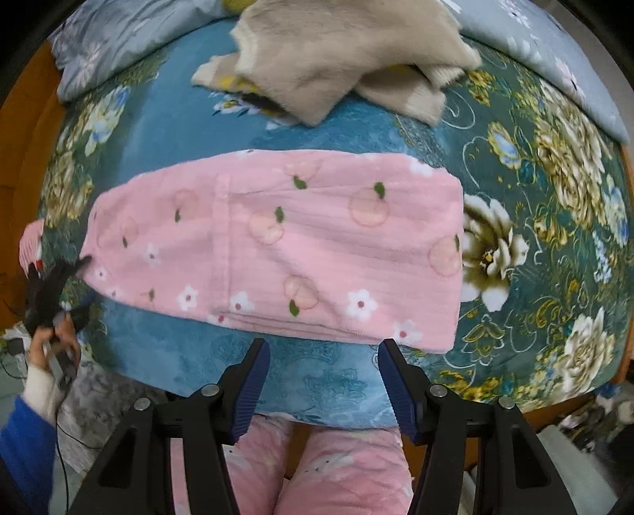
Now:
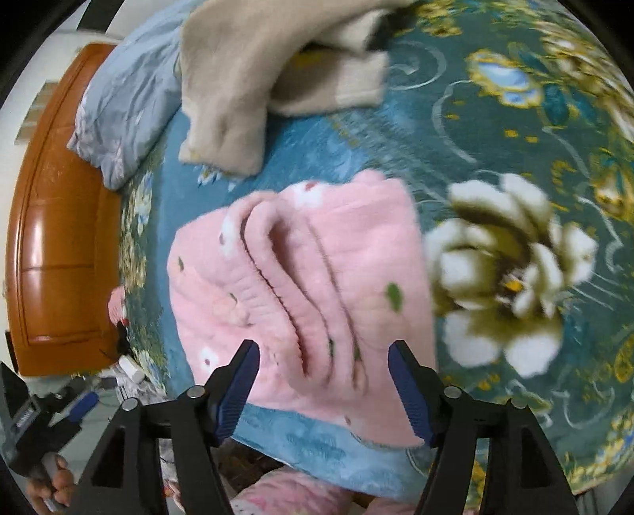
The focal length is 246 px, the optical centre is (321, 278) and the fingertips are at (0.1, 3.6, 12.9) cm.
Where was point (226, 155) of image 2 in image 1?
[300, 99]
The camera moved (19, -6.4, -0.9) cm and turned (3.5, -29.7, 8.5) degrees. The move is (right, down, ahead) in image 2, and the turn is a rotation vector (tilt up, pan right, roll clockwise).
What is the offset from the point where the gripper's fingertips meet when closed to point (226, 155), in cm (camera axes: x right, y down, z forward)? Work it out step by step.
Match in image 1: (300, 99)
Lens distortion: significant, but it mostly cancels in the depth
With the camera's turn undone = (300, 99) rotated by (-3.5, 29.7, -8.5) degrees = (405, 106)
Shift in x = 405 - 226 = 179 px
Pixels from centre = 405 - 321 = 84 px
Depth = (focal length * move right - pixels from centre * move ahead) / shift = (246 * 19 - 84 * (-0.9)) / 179 = (4674 - (-75.6)) / 179 = 4749.6 / 179 = 26.5 cm
Right of the camera ≈ -11.9 cm
Down from the camera ≈ -15.6 cm
From the fingertips = (right, down, depth) - fingertips = (-11.9, -15.6, 26.5) - (0.1, 3.6, 12.9) = (-12.0, -19.2, 13.6) cm
Would the fingertips close on that exact spot? no
